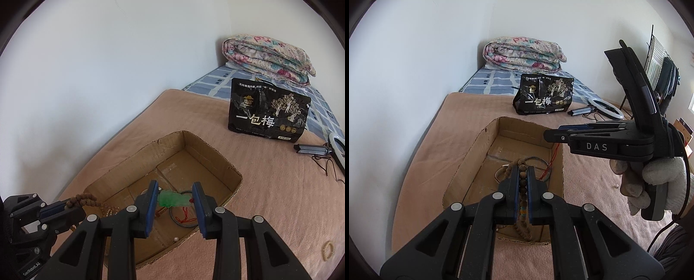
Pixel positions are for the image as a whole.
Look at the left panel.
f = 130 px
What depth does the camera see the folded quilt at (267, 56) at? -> approximately 57.1 centimetres
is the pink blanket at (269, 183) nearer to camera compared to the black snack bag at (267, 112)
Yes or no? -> yes
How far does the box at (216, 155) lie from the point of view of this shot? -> approximately 23.1 centimetres
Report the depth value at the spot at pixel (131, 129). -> approximately 41.2 centimetres
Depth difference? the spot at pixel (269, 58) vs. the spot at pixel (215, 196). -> approximately 34.3 centimetres
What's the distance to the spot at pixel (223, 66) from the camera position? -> approximately 86.2 centimetres
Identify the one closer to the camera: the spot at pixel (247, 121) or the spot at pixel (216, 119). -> the spot at pixel (247, 121)
